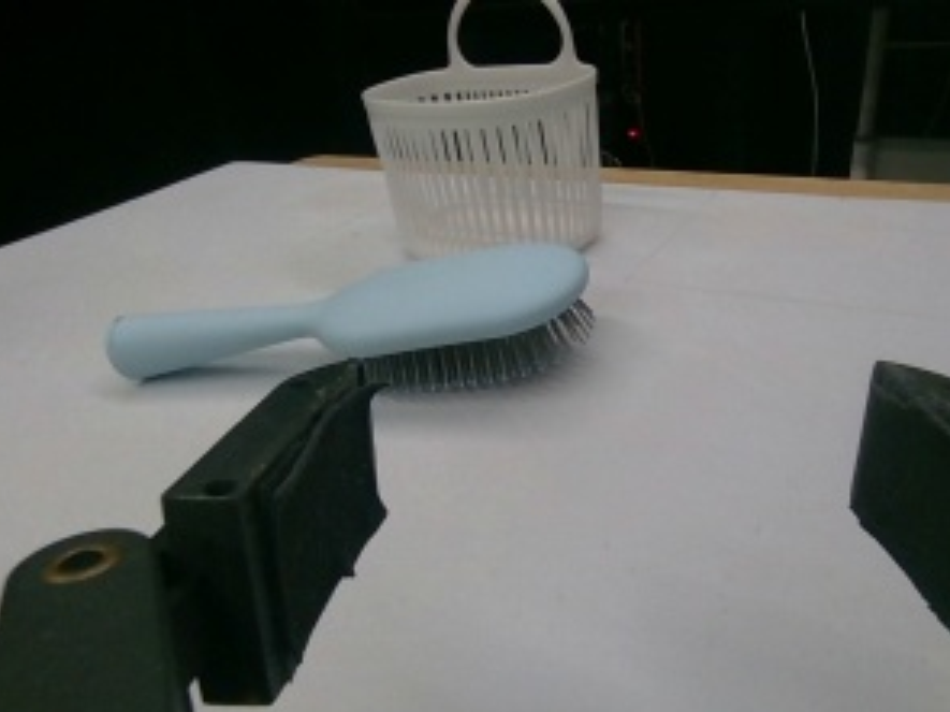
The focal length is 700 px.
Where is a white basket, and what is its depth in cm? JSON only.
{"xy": [487, 130], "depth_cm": 34.0}
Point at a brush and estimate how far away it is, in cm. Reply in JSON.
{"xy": [462, 320], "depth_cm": 26.3}
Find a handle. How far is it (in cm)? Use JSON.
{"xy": [169, 343], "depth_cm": 31.3}
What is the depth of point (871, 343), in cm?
28.7
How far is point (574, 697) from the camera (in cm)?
17.0
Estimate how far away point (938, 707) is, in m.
0.157
